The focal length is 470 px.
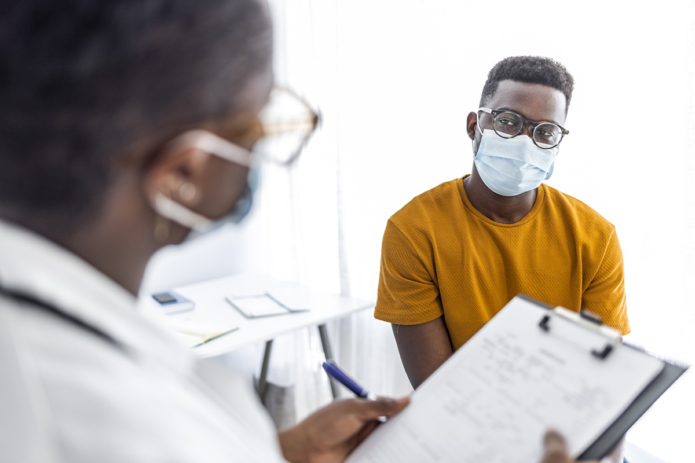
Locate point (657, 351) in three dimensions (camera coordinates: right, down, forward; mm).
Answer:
(913, 354, 1387)

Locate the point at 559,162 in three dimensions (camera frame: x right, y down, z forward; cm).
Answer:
(67, -22, 148)

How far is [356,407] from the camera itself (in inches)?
28.5

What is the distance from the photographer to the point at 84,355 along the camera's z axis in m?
0.33

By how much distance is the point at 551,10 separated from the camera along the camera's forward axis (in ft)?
4.65

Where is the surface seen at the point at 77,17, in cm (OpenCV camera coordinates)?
(-21, -17, 37)

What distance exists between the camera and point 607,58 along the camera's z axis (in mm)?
1353

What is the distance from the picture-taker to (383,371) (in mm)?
1995

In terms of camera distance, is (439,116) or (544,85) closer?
(544,85)

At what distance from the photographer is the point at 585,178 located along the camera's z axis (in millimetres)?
1440

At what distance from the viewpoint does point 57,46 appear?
1.21ft

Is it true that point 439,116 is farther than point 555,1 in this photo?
Yes

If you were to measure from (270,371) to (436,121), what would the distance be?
1436mm

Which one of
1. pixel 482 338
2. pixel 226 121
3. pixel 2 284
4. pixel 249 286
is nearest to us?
pixel 2 284

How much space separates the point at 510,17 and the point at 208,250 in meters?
1.69

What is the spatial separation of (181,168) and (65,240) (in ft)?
0.38

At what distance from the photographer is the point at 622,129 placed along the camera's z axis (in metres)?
1.37

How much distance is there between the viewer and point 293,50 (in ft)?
6.73

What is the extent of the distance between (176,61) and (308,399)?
6.71 feet

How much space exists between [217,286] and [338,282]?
20.5 inches

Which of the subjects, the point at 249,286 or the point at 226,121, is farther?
the point at 249,286

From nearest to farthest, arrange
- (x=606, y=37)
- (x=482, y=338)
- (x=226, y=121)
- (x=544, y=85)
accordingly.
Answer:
(x=226, y=121) → (x=482, y=338) → (x=544, y=85) → (x=606, y=37)

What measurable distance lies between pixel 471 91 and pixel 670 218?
0.72m
